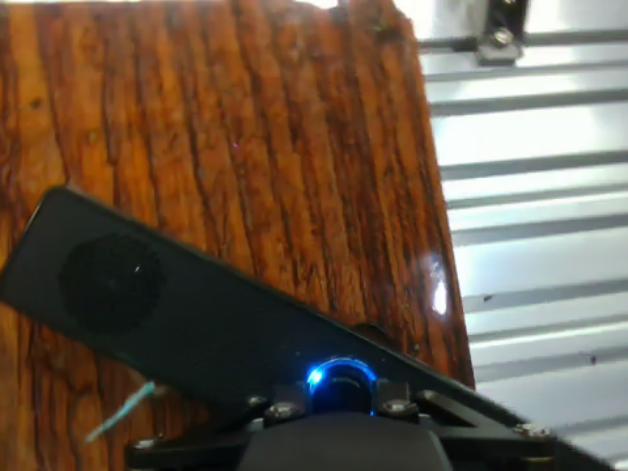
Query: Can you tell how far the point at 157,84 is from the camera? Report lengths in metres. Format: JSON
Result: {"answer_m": 0.331}
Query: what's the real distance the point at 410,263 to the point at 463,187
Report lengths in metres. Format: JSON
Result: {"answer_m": 0.058}
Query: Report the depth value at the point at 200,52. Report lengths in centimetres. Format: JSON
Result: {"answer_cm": 33.6}
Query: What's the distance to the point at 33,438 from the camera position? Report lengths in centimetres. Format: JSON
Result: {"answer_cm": 30.7}
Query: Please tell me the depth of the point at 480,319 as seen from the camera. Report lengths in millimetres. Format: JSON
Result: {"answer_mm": 346}
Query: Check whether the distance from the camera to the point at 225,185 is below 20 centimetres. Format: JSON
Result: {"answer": false}
